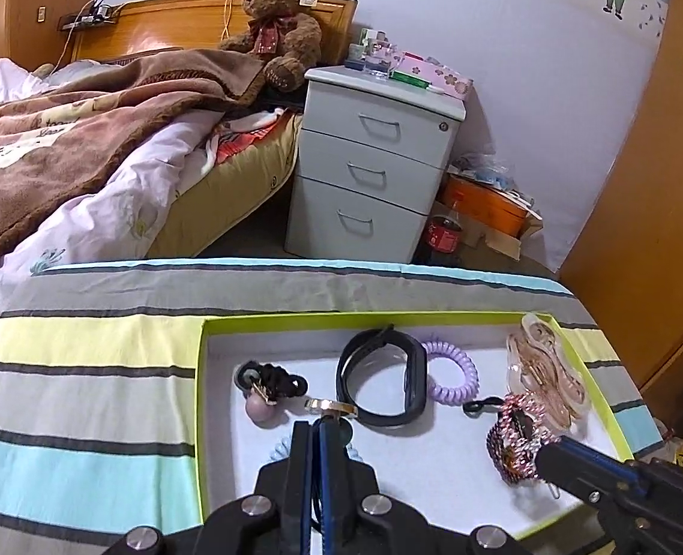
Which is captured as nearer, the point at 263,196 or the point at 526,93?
the point at 263,196

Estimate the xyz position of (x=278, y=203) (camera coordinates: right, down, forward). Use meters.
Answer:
(-0.202, -0.246, 1.188)

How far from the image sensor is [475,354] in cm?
26.8

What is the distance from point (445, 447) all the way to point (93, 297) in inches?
10.54

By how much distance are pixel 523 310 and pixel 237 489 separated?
0.303 metres

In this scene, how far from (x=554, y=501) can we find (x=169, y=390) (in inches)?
10.07

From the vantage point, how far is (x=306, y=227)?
1097 millimetres

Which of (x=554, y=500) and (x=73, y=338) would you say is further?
(x=73, y=338)

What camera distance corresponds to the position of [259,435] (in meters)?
0.181

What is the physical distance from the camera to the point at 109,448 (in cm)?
15.2

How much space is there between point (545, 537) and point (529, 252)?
140.6 cm

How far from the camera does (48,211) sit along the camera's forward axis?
1.269 feet

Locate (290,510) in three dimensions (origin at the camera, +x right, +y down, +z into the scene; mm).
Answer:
(-11, 51, 69)

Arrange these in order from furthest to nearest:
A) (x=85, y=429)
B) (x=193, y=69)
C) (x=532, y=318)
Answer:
(x=193, y=69) → (x=532, y=318) → (x=85, y=429)

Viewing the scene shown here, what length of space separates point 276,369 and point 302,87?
0.948 metres

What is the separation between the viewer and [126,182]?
0.466m

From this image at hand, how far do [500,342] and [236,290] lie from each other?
0.212 meters

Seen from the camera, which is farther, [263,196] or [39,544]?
[263,196]

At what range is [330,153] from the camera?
0.948m

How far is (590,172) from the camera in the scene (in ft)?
3.727

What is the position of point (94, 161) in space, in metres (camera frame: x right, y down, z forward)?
(-0.430, -0.229, 0.532)

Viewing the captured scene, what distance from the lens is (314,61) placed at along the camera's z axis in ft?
3.194

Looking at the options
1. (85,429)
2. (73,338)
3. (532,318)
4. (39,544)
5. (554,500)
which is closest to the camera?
(39,544)
